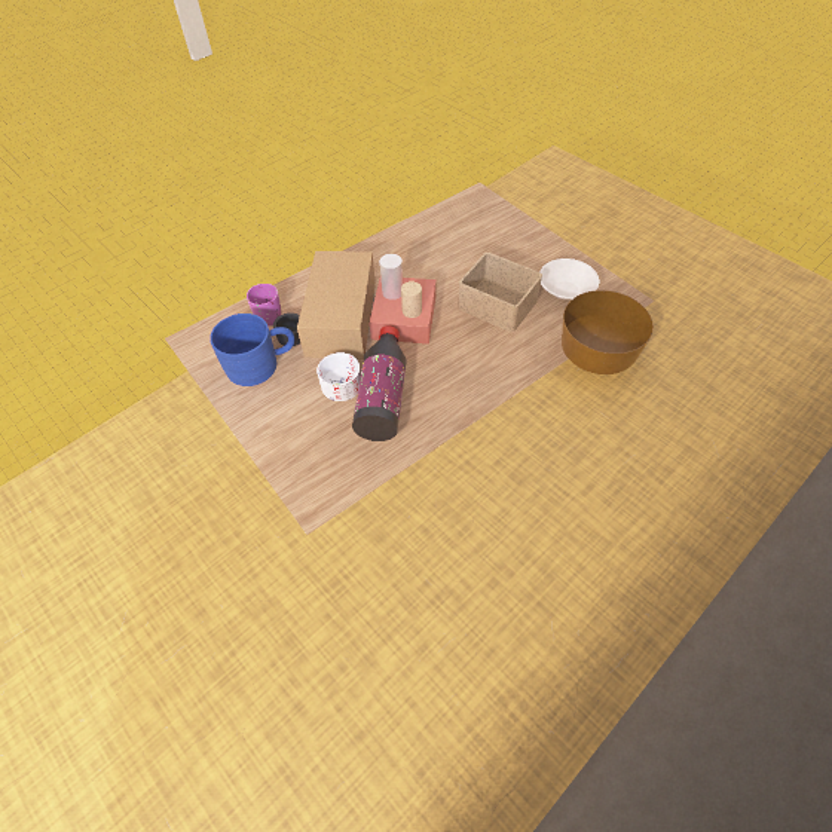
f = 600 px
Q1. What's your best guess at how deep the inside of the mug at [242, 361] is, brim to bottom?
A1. 2.7 inches

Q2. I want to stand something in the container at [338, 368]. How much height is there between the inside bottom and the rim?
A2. 1.3 inches

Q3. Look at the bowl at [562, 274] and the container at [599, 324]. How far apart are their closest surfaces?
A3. 0.6 inches

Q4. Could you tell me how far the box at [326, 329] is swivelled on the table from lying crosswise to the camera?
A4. 87°

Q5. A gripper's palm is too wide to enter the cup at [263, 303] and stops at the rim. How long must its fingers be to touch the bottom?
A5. 1.9 inches

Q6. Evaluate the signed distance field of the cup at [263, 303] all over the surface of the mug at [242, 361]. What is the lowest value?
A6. 1.6 inches

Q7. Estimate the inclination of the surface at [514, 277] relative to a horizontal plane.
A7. 90°

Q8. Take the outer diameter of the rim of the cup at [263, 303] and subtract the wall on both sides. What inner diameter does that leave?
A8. 1.8 inches

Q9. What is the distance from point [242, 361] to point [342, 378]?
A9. 5.8 inches

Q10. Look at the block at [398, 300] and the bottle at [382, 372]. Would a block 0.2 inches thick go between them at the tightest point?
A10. Yes

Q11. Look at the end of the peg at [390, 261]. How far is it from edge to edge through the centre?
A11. 1.3 inches

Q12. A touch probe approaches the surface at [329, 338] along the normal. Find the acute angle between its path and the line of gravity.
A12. 90°

